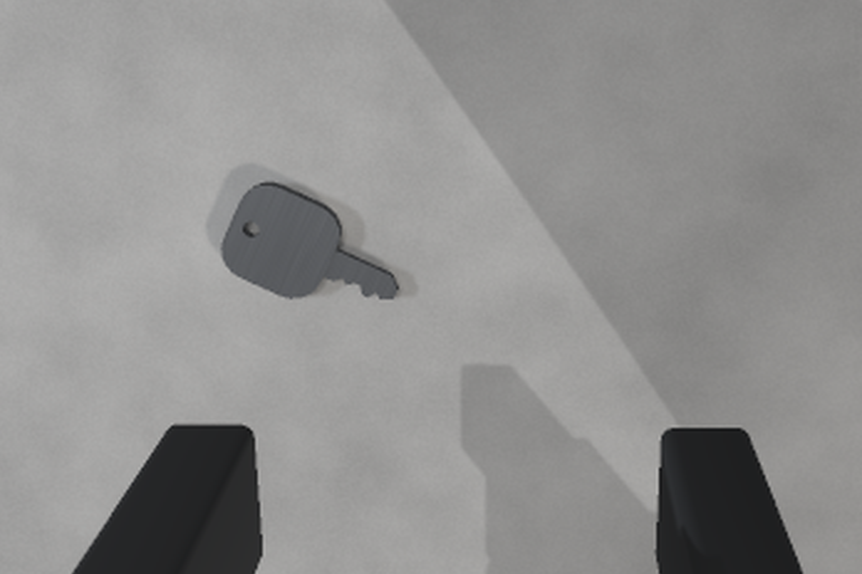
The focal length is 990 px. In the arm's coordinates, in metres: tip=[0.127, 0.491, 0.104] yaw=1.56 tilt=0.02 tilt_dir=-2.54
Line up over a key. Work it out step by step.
Key: at (296, 246)
Spot straight below the gripper: (494, 248)
Offset right in the image ≈ -0.049 m
Offset up in the image ≈ 0.001 m
Image right, in the arm's axes = (cos(yaw), sin(yaw)) = (cos(1.56), sin(1.56)) = (0.011, 1.000)
Image up, in the arm's axes = (-sin(yaw), cos(yaw)) = (-1.000, 0.011)
Move = offset right · image right + offset up · image up = -0.049 · (0.011, 1.000) + 0.001 · (-1.000, 0.011) = (-0.002, -0.049) m
Target = tip + move = (0.127, 0.491) + (-0.002, -0.049) = (0.125, 0.442) m
Length of the move = √((-0.002)² + (-0.049)²) = 0.049 m
Lined up before moving (within 0.02 m)? 0.049 ≥ 0.02, so no
